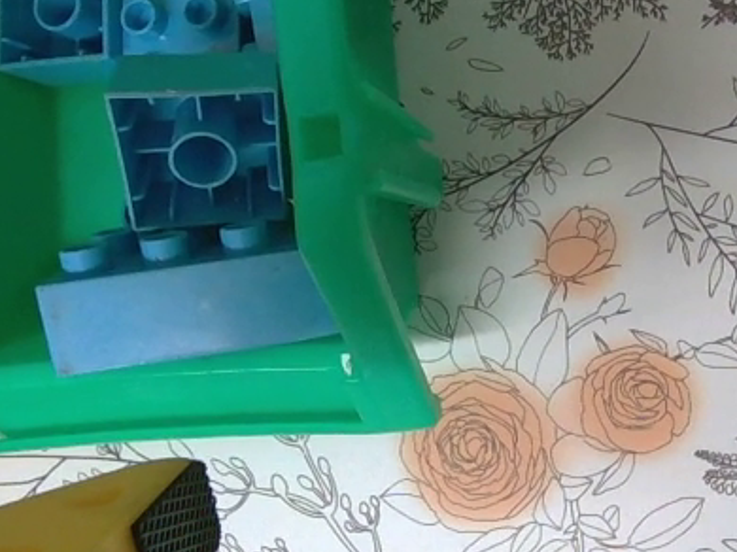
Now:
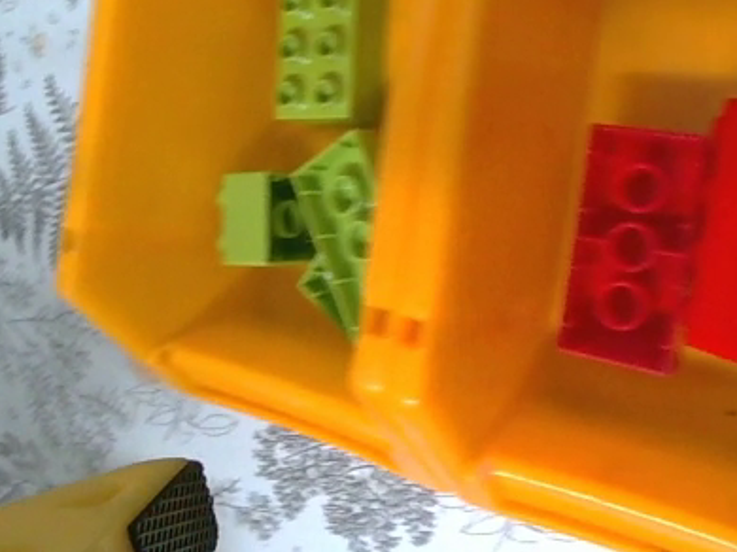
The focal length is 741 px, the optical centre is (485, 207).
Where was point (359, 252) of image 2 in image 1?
out of view
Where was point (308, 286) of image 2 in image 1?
out of view
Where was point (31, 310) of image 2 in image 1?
out of view
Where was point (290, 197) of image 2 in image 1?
out of view
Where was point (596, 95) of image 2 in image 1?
out of view
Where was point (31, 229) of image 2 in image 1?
out of view
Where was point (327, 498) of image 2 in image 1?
out of view
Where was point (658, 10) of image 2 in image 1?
out of view
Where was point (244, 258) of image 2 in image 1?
out of view
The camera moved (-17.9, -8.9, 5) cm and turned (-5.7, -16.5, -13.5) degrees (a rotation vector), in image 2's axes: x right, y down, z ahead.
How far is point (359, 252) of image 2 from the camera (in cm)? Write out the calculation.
Match in image 1: out of view, so can't triangulate
Depth by eye ≈ 23.6 cm
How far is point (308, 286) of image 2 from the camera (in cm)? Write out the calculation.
Match in image 1: out of view, so can't triangulate
Depth by eye ≈ 25.7 cm
